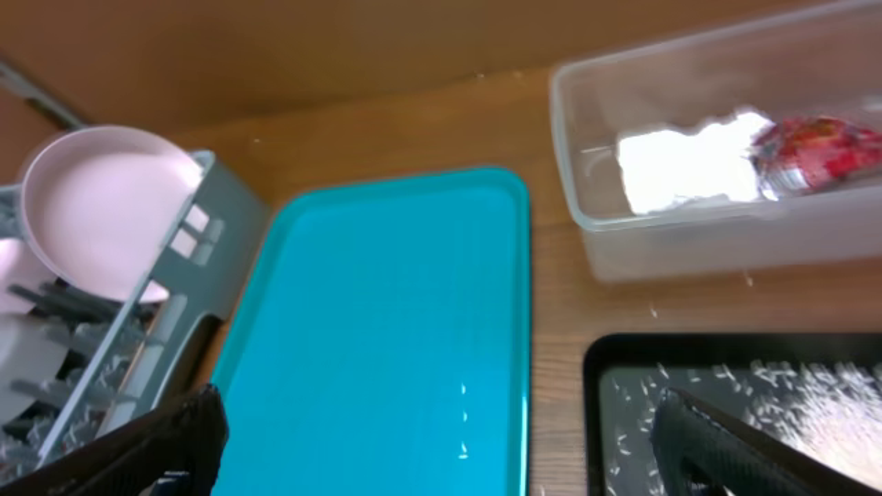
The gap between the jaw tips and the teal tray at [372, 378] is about 12.5 inches.
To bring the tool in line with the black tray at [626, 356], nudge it right.
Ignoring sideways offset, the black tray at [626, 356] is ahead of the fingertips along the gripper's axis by 7.7 inches.
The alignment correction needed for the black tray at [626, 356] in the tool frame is 5.5 inches right and 5.5 inches down.
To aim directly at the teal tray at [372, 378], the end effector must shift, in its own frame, down.
